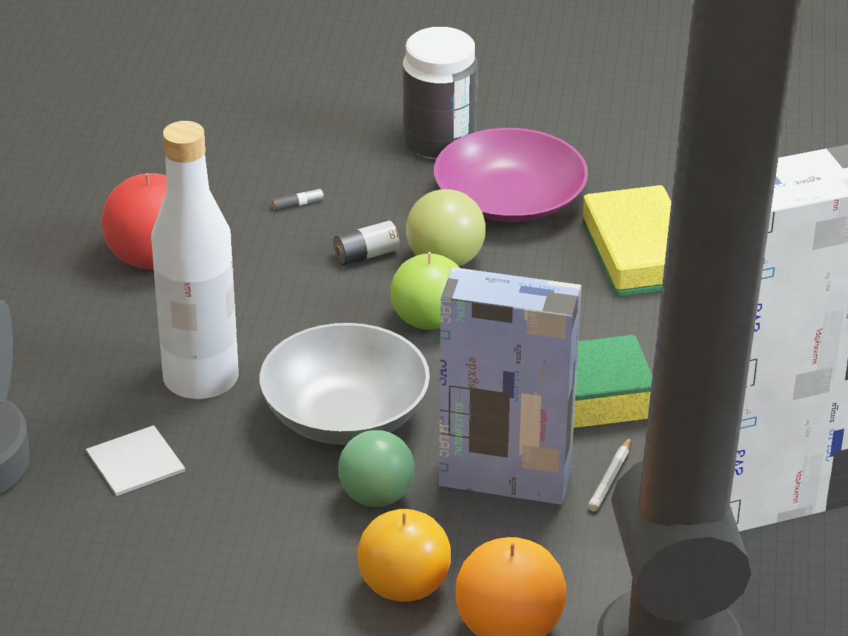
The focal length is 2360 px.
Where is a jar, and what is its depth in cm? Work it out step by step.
Location: (438, 90)
Opposite edges: (440, 27), (440, 152)
Span in pixels = 152 - 27 = 125 px
Physical span ≈ 11.1 cm
Depth = focal length * physical span / span in pixels = 2360 * 11.1 / 125 = 209.6 cm
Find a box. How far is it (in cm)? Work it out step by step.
Location: (507, 384)
Opposite edges: (440, 382), (575, 389)
Span in pixels = sqrt((575 - 440)^2 + (389 - 382)^2) = 135 px
Physical span ≈ 9.8 cm
Depth = focal length * physical span / span in pixels = 2360 * 9.8 / 135 = 171.3 cm
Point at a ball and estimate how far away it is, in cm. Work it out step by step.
Location: (446, 226)
Opposite edges: (408, 216), (484, 235)
Span in pixels = sqrt((484 - 408)^2 + (235 - 216)^2) = 78 px
Physical span ≈ 6.4 cm
Depth = focal length * physical span / span in pixels = 2360 * 6.4 / 78 = 193.6 cm
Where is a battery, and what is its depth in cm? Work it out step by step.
Location: (297, 199)
Opposite edges: (273, 205), (323, 194)
Span in pixels = sqrt((323 - 273)^2 + (205 - 194)^2) = 51 px
Physical span ≈ 4.5 cm
Depth = focal length * physical span / span in pixels = 2360 * 4.5 / 51 = 208.2 cm
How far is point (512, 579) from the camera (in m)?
1.603
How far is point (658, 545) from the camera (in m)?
1.504
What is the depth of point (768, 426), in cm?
167.9
